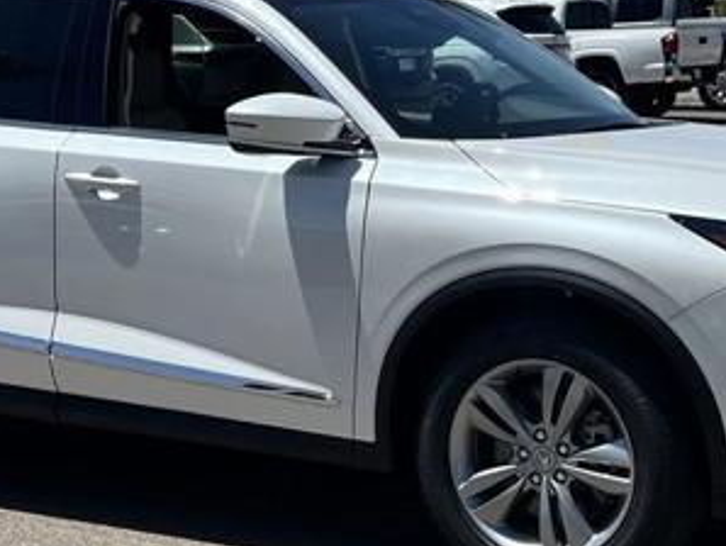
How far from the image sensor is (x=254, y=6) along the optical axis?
16.6 ft

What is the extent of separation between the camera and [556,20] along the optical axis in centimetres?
2185

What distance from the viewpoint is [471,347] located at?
455 cm

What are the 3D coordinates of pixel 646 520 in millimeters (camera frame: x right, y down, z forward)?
(739, 643, 4348)

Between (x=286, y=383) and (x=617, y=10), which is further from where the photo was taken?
(x=617, y=10)

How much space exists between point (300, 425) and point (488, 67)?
1.35 metres

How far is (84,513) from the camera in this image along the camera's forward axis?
5.51m

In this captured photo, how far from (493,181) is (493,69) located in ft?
2.92

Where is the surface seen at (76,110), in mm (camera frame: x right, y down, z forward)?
(-907, -514, 5209)

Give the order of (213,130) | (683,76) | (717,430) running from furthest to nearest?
(683,76), (213,130), (717,430)

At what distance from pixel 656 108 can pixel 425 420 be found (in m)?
21.4

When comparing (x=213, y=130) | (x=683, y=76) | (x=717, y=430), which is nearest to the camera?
(x=717, y=430)

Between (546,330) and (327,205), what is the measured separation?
0.73 m

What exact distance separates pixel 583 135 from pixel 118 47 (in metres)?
1.49

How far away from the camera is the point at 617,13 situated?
82.9ft

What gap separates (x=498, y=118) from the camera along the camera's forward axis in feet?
16.6

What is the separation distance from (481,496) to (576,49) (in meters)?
20.1

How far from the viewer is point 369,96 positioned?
4865 mm

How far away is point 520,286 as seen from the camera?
4418 mm

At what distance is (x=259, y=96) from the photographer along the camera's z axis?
193 inches

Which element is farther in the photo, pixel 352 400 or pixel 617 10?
pixel 617 10

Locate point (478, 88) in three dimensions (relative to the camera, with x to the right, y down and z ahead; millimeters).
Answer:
(363, -578, 5172)

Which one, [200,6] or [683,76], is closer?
[200,6]
